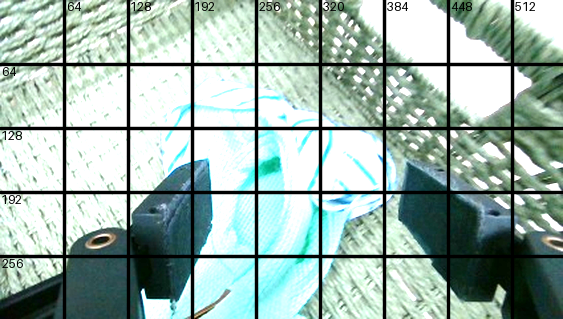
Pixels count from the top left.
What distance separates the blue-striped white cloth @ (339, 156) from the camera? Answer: 0.144 m
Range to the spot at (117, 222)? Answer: 0.187 m
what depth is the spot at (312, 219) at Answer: 0.155 m
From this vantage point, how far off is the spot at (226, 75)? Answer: 0.223 m
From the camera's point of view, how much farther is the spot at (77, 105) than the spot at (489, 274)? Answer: 0.149 m
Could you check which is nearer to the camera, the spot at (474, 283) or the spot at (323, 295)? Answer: the spot at (474, 283)
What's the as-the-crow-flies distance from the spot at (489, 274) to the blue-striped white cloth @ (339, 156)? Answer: 0.083 m
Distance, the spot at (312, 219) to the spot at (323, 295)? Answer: 0.052 m
